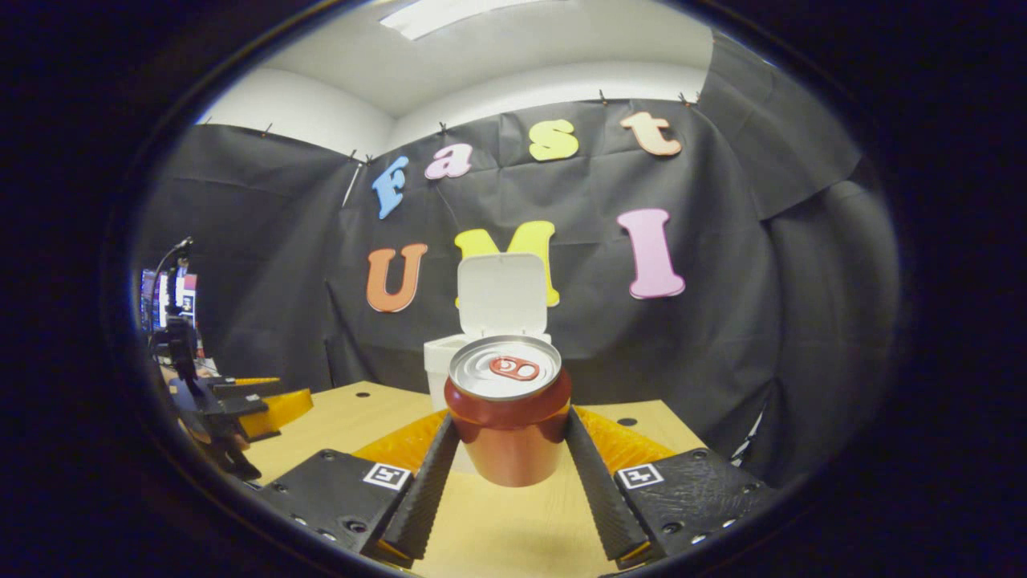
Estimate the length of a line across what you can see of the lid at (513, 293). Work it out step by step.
Physical size ~ 19.0 cm
Endpoints: (458, 295), (546, 293)
Size in the image = sqrt((546 - 458)**2 + (295 - 293)**2) = 88 px
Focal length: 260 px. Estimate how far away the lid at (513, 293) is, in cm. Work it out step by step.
Depth = focal length * physical size / size in the image = 260 * 19.0 / 88 = 56.1 cm
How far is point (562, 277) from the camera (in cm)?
75.9
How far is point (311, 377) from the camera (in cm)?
84.8
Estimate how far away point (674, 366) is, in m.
0.629
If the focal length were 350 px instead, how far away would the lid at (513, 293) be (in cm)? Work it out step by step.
Depth = focal length * physical size / size in the image = 350 * 19.0 / 88 = 75.6 cm
